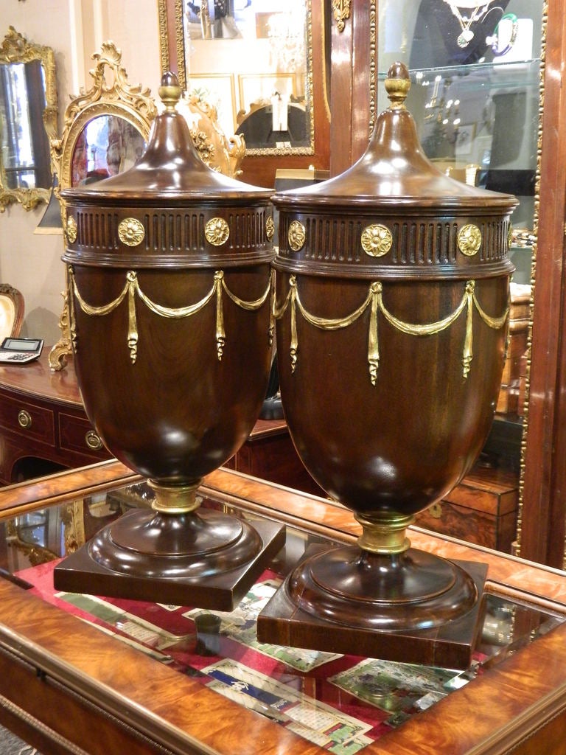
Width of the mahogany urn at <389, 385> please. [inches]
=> Roughly 10 inches.
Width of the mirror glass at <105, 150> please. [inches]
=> Roughly 9 inches.
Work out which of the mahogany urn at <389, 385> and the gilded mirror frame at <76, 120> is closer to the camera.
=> Pretty sure it's the mahogany urn.
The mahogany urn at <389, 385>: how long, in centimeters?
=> Roughly 67 centimeters at its longest.
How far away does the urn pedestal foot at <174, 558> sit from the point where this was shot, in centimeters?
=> 177 centimeters or so.
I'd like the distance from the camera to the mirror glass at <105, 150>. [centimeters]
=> Depth: 372 centimeters.
